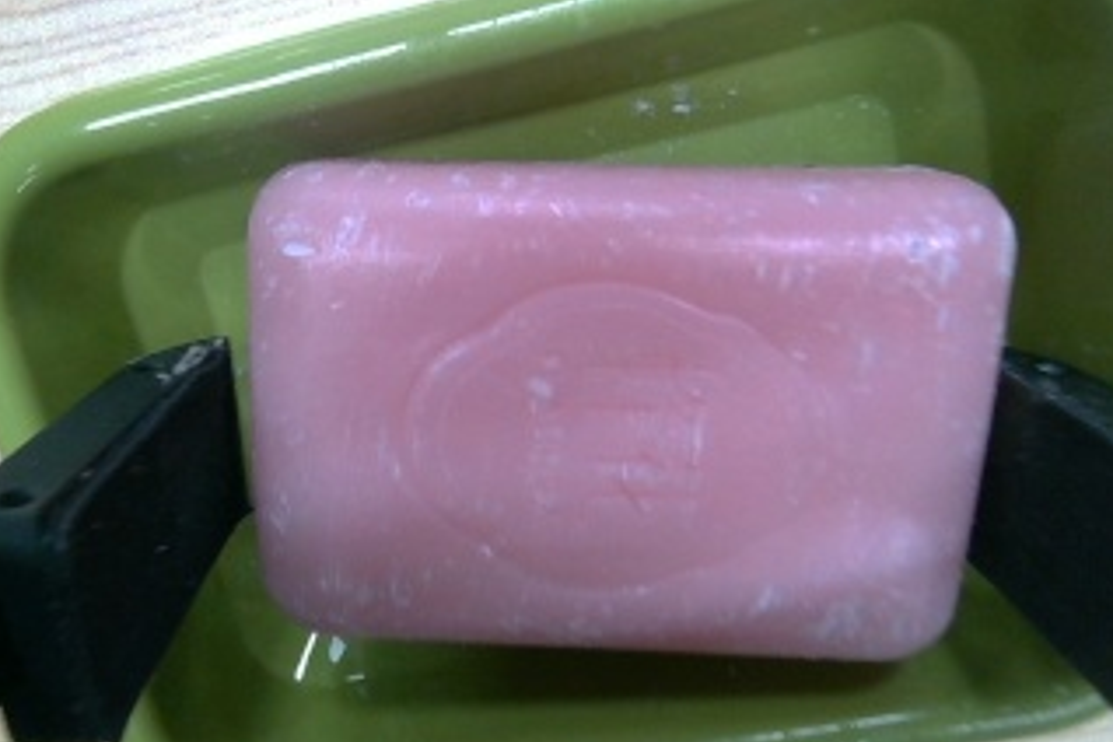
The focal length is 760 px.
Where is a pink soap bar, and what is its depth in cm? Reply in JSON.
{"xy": [624, 379], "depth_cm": 6.9}
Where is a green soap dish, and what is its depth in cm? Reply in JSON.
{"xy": [995, 61], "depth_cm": 8.4}
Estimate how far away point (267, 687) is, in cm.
10.9
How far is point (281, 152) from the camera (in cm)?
8.5
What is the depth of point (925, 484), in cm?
7.1
